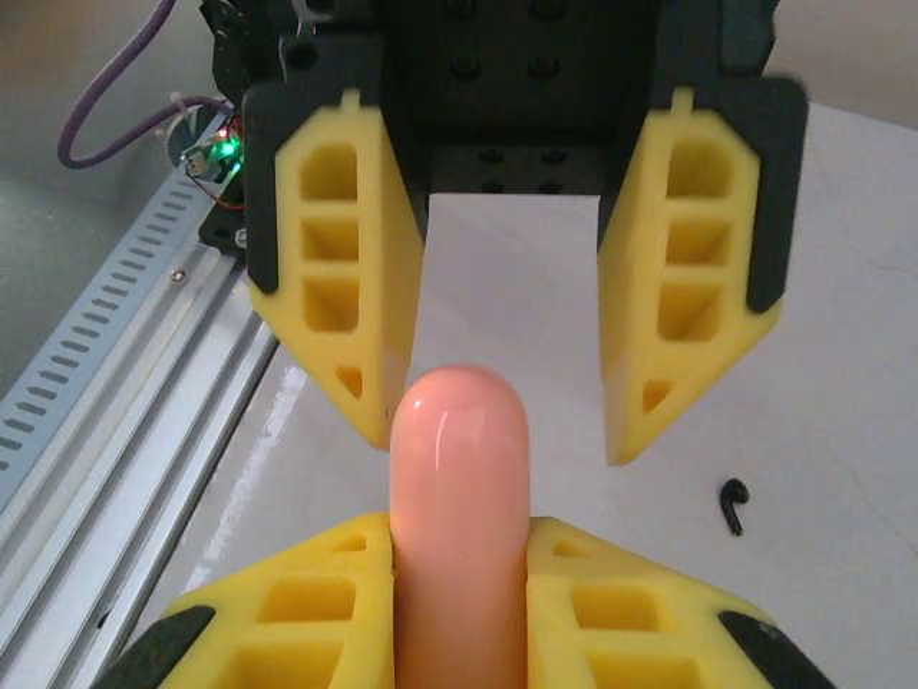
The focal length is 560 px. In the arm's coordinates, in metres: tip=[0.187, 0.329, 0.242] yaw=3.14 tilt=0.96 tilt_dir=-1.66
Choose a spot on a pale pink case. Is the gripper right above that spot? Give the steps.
Pale pink case: pixel (456, 474)
Spot straight below the gripper: (464, 546)
Error right in the image ≈ -0.004 m
Error up in the image ≈ 0.006 m
Image right, in the arm's axes = (cos(yaw), sin(yaw)) = (cos(3.14), sin(3.14)) = (-1.000, 0.002)
Image up, in the arm's axes = (-sin(yaw), cos(yaw)) = (-0.002, -1.000)
Move = error right * image right + error up * image up = -0.004 * (-1.000, 0.002) + 0.006 * (-0.002, -1.000) = (0.004, -0.006) m
Target = tip + move = (0.187, 0.329) + (0.004, -0.006) = (0.191, 0.323) m
Length of the move = sqrt(0.004^2 + (-0.006)^2) = 0.007 m
Lined up (within 0.02 m)? 0.007 < 0.02, so yes
